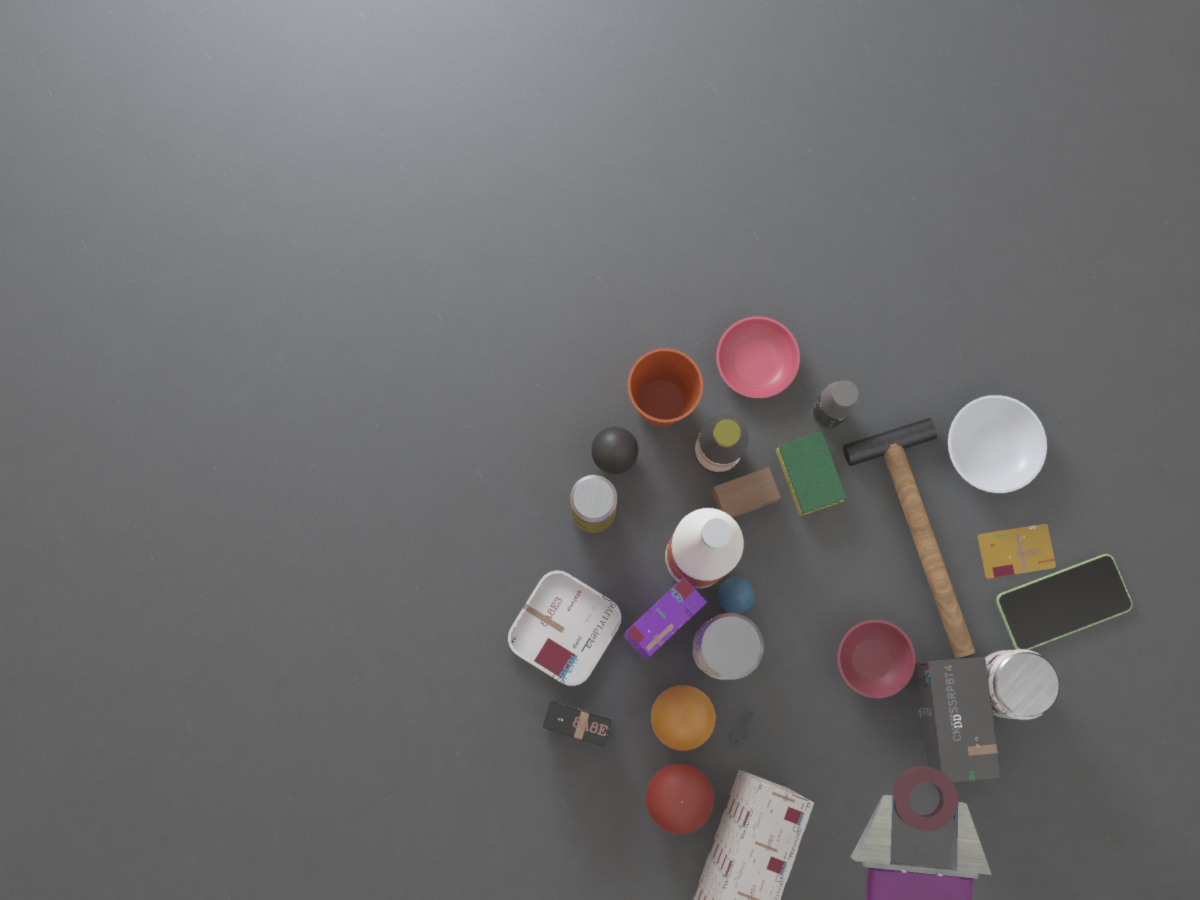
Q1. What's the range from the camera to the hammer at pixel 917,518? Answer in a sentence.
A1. From the lens, the hammer at pixel 917,518 is about 1.80 m away.

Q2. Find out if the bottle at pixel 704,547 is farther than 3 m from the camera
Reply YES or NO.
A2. NO

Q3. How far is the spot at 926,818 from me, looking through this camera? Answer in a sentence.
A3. The camera sees the spot at 926,818 at a depth of 1.41 m.

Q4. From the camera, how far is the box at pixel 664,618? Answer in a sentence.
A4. The distance between the camera and the box at pixel 664,618 comes out to 1.62 m.

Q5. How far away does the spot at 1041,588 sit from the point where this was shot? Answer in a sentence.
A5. The distance between the camera and the spot at 1041,588 comes out to 1.80 m.

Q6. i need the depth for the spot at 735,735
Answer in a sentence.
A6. The spot at 735,735 lies at roughly 1.78 m from the camera.

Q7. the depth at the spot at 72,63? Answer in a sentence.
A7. The distance from the camera to the spot at 72,63 is 1.91 m.

